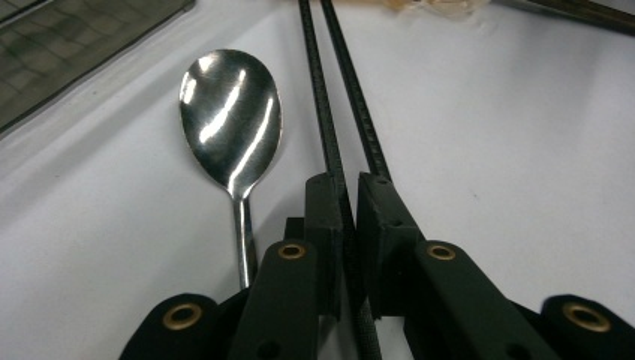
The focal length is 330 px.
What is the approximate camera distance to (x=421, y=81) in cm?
15.2

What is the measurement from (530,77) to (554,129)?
0.108 ft

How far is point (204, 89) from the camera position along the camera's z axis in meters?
0.11

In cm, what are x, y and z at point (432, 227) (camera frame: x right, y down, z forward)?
(4.1, 1.7, 11.7)

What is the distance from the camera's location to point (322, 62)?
151 mm

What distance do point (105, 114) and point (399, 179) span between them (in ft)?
0.38

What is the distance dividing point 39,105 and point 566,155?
0.21 meters

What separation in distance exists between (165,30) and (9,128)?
0.07 meters

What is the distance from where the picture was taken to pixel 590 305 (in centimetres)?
5.6

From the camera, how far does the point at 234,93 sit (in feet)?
0.37

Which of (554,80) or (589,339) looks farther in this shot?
(554,80)

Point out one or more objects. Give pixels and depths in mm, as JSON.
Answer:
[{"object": "metal spoon", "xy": [231, 120], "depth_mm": 113}, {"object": "black chopsticks", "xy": [321, 113], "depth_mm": 131}]

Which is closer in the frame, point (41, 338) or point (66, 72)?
point (41, 338)

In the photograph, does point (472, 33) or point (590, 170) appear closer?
point (590, 170)

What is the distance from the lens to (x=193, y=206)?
11.1cm

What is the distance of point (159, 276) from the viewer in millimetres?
99

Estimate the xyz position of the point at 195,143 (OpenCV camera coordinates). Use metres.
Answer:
(-0.043, -0.013, 0.113)

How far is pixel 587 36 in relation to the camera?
184 mm
